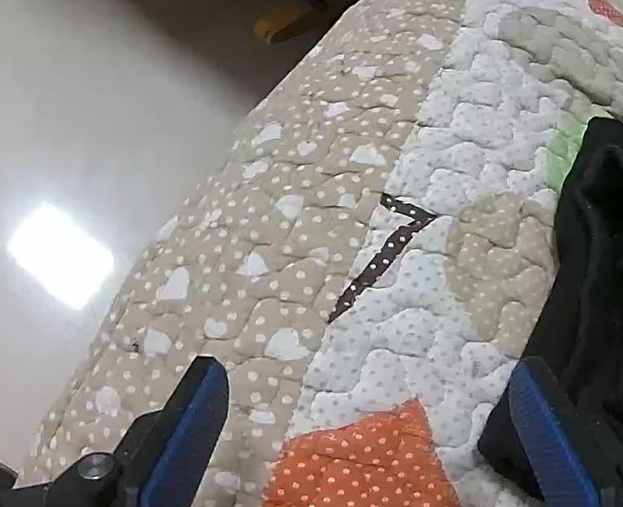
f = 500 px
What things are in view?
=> A patterned quilt, a black cloth, a pale shiny floor and two gripper fingers are in view.
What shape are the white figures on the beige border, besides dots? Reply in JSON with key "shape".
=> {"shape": "heart"}
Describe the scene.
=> A quilted cover with a beige border of white hearts and dots lies over a surface, with patches in white, beige, orange and green. A black cloth rests on it at the right, and a shiny pale floor reflecting a bright light is at the left. Two dark gripper fingers with blue pads reach in from the bottom.
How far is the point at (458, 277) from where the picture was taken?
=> Around 197 mm
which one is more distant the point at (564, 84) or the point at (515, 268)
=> The point at (564, 84)
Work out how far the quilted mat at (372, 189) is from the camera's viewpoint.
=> Around 212 mm
